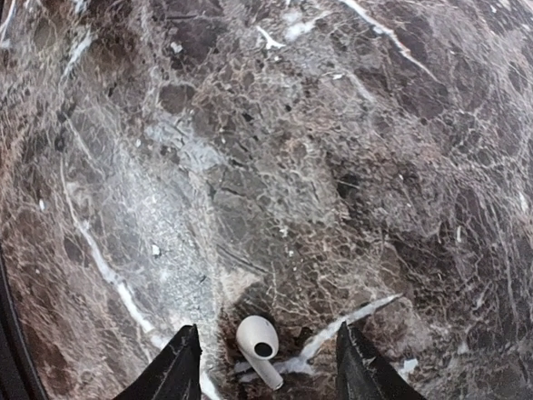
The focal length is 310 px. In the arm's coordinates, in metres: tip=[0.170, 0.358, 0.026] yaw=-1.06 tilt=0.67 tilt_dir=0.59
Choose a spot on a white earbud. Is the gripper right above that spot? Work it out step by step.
White earbud: at (256, 336)
Where the gripper would land: (269, 338)
Offset right in the image ≈ -0.004 m
Offset up in the image ≈ 0.000 m
Image right, in the arm's axes = (cos(yaw), sin(yaw)) = (cos(-1.06), sin(-1.06)) = (0.489, -0.872)
Image up, in the arm's axes = (-sin(yaw), cos(yaw)) = (0.872, 0.489)
Move = offset right * image right + offset up * image up = -0.004 * (0.489, -0.872) + 0.000 * (0.872, 0.489) = (-0.002, 0.003) m
Target = tip + move = (0.170, 0.358) + (-0.002, 0.003) = (0.168, 0.361) m
Distance to move = sqrt((-0.002)^2 + 0.003^2) = 0.004 m
Lined up (within 0.02 m)? 0.004 < 0.02, so yes
